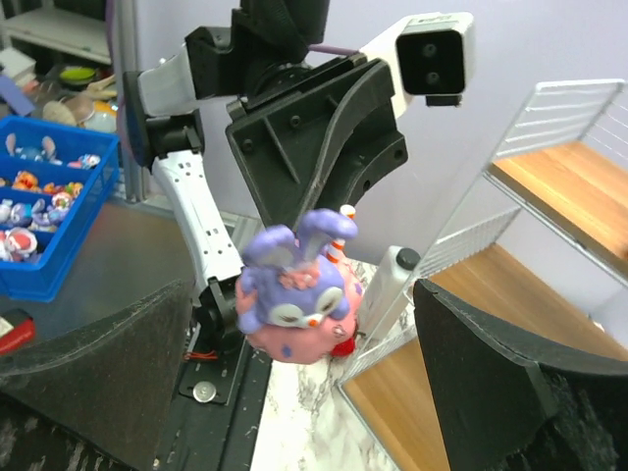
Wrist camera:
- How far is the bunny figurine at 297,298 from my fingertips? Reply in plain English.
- The separation between the fingertips and the bunny figurine at 297,298 measures 0.012 m.
